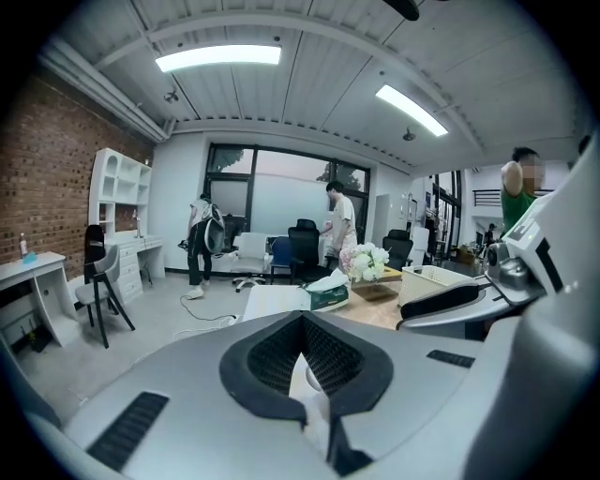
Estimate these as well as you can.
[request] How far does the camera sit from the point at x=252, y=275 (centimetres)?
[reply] 231.5 centimetres
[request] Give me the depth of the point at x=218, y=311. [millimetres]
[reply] 1450 millimetres
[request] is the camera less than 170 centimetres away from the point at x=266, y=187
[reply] no
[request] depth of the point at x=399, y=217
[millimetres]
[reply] 2520 millimetres
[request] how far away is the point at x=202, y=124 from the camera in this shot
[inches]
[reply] 72.5 inches
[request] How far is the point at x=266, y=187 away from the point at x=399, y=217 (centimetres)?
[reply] 276.9 centimetres
